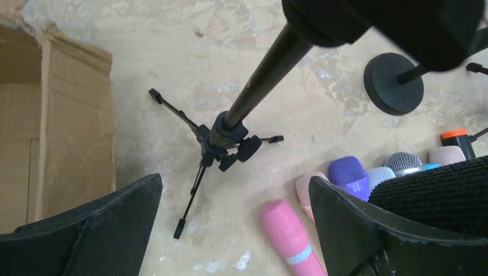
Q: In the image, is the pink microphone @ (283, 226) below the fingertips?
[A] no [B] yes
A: [B] yes
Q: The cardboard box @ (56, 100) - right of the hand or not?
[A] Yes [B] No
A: [B] No
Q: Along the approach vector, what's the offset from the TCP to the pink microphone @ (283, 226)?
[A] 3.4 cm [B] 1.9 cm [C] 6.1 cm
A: [A] 3.4 cm
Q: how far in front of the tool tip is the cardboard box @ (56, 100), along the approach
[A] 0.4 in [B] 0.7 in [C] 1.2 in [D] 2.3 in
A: [D] 2.3 in
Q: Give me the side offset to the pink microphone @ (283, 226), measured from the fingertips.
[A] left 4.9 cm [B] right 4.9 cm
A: [B] right 4.9 cm
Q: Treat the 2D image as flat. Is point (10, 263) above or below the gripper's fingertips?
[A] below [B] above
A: [A] below
